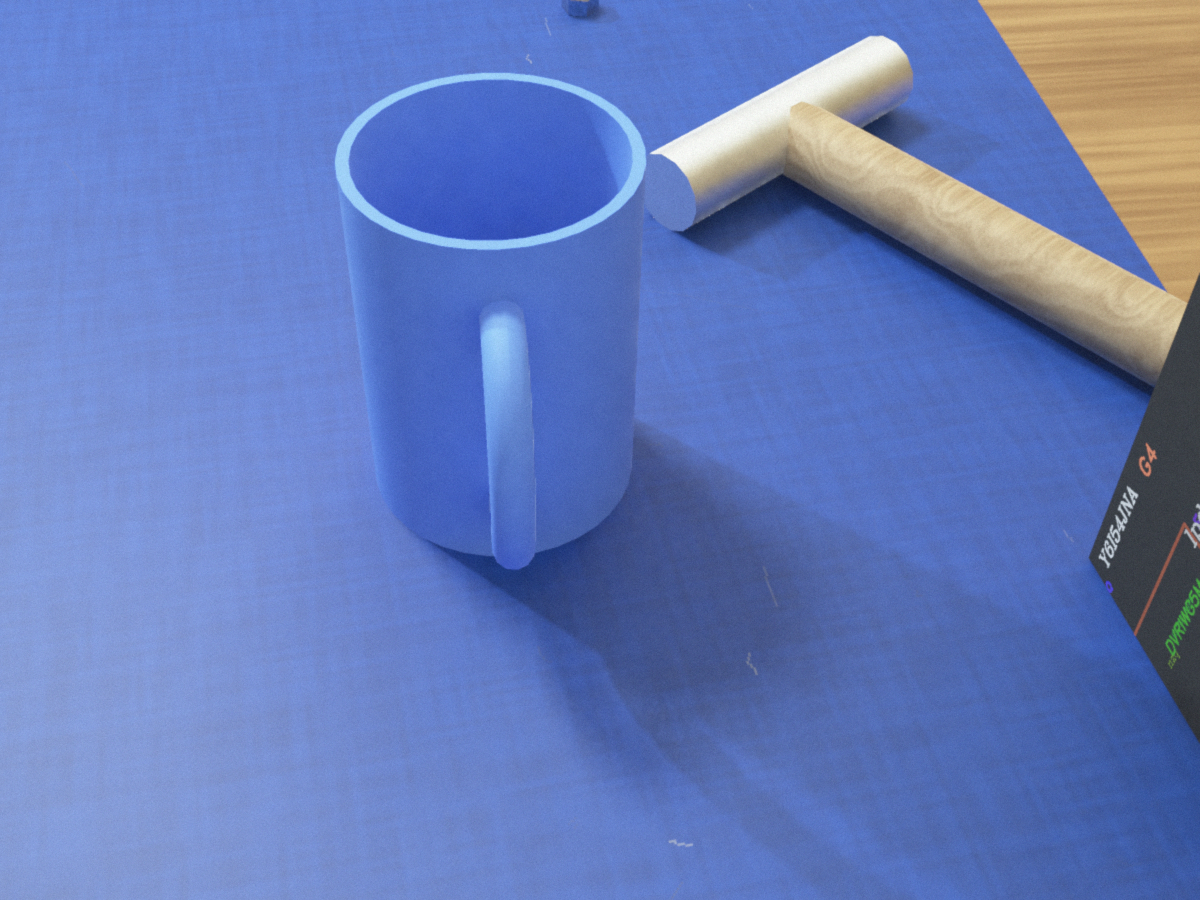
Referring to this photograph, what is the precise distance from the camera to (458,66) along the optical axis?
0.547m

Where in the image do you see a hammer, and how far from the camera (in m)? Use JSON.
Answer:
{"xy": [908, 203], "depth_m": 0.456}

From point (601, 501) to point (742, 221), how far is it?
0.465 ft

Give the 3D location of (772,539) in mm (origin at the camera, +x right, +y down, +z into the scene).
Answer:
(45, 23, 384)

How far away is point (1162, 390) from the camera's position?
334mm

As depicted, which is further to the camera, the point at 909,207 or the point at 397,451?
the point at 909,207

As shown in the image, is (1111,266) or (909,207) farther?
(909,207)

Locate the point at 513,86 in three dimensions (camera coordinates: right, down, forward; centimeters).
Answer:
(-2.1, -8.9, 35.6)

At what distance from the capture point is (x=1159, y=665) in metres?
0.353

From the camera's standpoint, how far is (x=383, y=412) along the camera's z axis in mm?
360

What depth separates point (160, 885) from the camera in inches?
12.26

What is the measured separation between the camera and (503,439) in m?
0.303

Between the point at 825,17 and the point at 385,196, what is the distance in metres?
0.281

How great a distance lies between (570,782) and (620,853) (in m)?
0.021

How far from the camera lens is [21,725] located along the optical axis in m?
0.339

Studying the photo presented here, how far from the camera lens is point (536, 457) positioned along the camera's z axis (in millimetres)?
354

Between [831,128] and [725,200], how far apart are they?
0.138 ft

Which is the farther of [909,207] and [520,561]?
[909,207]
